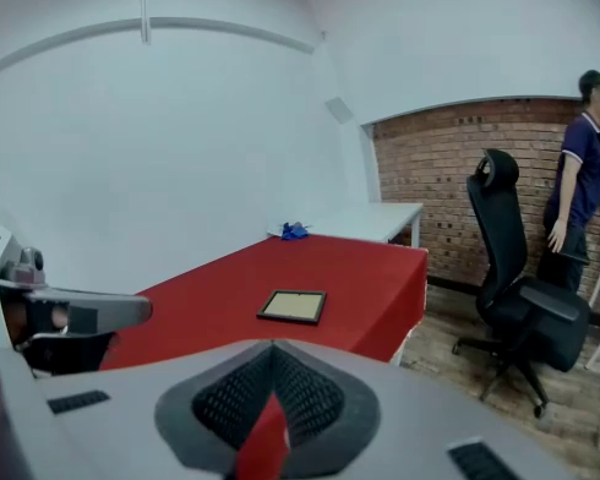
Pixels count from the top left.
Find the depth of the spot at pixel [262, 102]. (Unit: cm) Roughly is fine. Roughly 98 centimeters
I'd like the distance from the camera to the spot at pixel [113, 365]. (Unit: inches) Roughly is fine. Roughly 10 inches
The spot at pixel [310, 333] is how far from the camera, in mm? Roughly 359 millimeters
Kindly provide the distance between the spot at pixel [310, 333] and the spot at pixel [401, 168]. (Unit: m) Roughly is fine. Roughly 1.61 meters
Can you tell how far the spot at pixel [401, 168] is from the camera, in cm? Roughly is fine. Roughly 147 centimeters
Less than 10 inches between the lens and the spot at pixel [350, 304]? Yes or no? No
